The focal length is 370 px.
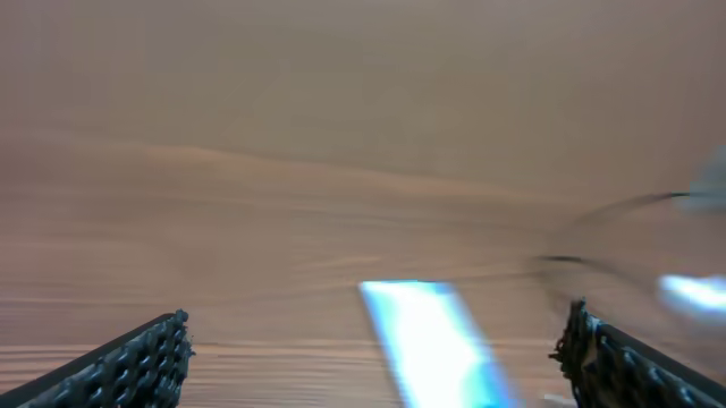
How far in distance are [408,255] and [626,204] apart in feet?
1.963

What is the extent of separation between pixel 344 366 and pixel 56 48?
54.4 centimetres

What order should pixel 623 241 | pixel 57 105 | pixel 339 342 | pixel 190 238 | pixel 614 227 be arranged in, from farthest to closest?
pixel 614 227 → pixel 623 241 → pixel 57 105 → pixel 190 238 → pixel 339 342

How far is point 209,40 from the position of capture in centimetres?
50.7

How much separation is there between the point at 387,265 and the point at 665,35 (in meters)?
0.666

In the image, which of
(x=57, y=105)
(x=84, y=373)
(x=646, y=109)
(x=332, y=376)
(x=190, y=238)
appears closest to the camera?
(x=84, y=373)

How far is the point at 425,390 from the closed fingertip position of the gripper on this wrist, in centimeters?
22.1

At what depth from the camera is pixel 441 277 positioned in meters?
0.418

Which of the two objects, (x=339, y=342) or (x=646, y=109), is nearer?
(x=339, y=342)

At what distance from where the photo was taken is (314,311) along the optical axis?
334mm

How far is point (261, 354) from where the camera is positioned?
28.3 cm

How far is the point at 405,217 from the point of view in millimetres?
520

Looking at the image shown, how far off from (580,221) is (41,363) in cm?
71.5

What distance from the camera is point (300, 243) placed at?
1.365 ft

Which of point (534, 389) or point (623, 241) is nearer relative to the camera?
point (534, 389)

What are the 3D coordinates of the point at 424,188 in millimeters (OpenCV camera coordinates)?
(102, -27, 620)

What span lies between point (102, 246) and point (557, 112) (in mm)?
724

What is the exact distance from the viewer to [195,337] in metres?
0.283

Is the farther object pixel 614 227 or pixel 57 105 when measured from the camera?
pixel 614 227

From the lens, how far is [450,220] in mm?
541

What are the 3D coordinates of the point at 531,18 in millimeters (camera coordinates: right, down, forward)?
(267, -297, 583)

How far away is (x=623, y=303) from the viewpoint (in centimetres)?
44.7

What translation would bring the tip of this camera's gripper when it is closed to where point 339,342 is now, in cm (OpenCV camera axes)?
(-1.9, 8.2, 21.3)

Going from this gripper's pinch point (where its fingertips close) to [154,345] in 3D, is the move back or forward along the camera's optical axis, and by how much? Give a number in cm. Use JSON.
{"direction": "back", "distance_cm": 1.8}

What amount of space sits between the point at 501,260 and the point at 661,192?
25.13 inches

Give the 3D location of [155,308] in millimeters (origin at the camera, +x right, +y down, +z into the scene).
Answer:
(-169, 85, 298)

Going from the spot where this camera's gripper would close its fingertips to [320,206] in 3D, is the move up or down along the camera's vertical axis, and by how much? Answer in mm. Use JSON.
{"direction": "up", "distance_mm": 31}
